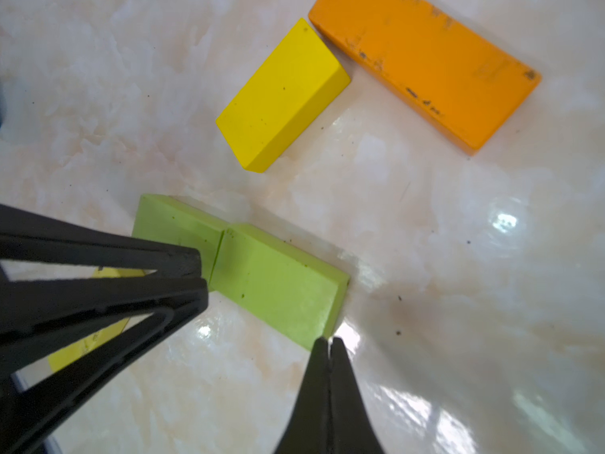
wrist view, fingers at the orange block seen at 447,71, up or down?
(A) up
(B) down
Answer:
(A) up
hand lined up w/ the short yellow block seen at 292,87 to within 40 mm?
(A) No
(B) Yes
Answer:
(A) No
Would you say the orange block seen at 447,71 is left or right of the gripper?
(A) left
(B) right
Answer:
(B) right
Please estimate how far the short yellow block seen at 292,87 lies ahead of the gripper tips along its pointing axis.
(A) 41 mm
(B) 62 mm
Answer:
(B) 62 mm
